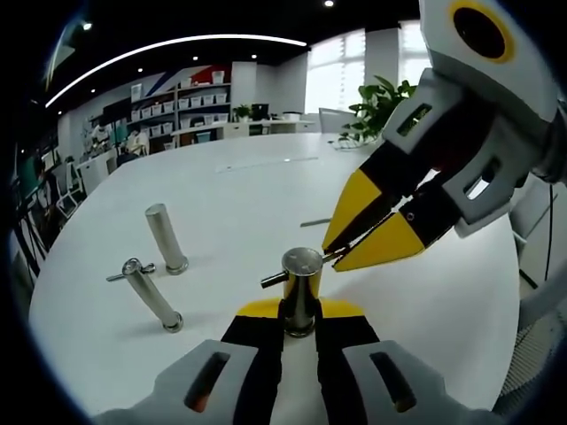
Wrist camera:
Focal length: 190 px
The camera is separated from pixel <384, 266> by 16.8 centimeters.
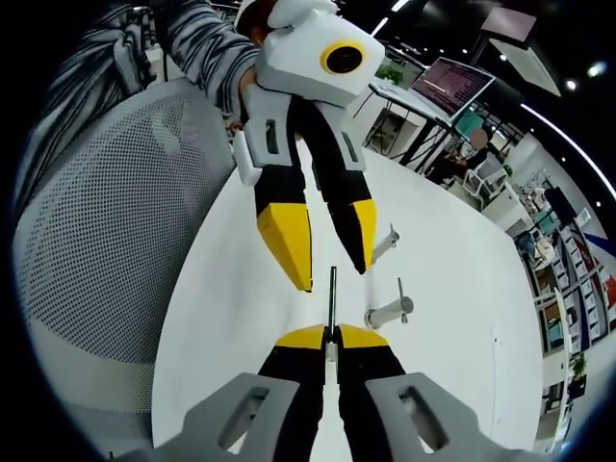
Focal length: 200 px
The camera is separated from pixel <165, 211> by 18.6 centimeters.
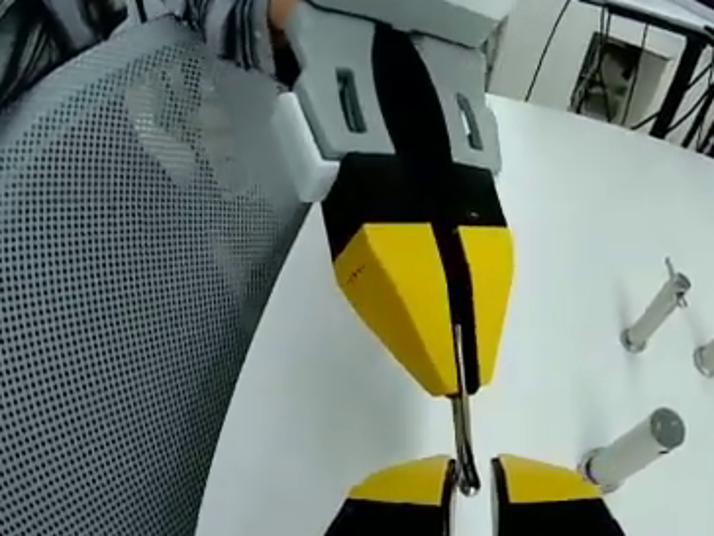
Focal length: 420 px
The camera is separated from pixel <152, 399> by 19.6 centimeters.
